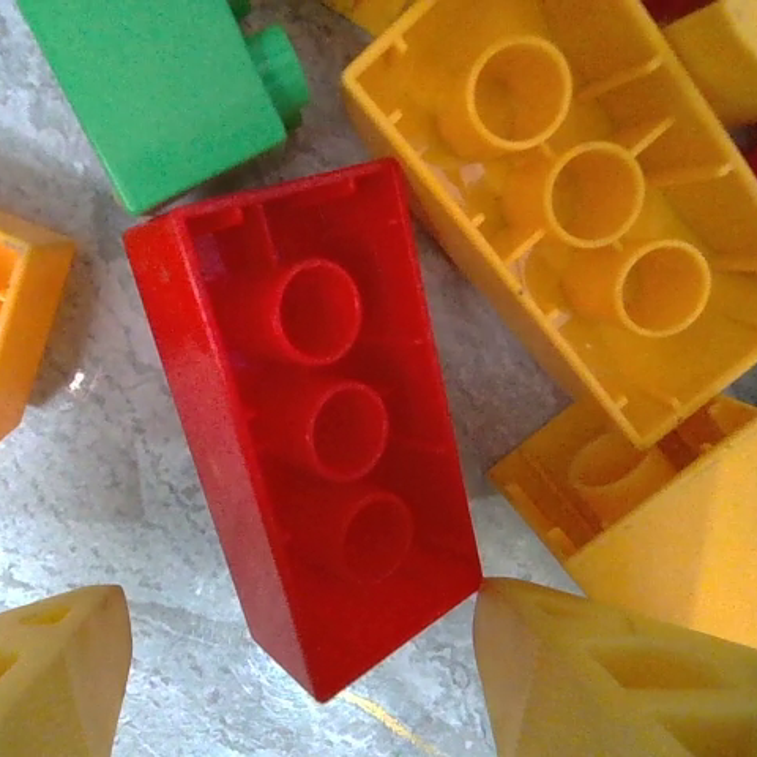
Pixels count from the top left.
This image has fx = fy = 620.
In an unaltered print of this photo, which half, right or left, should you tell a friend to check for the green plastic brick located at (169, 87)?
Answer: left
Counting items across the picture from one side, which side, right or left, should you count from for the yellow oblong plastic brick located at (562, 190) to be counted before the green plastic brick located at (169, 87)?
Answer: right
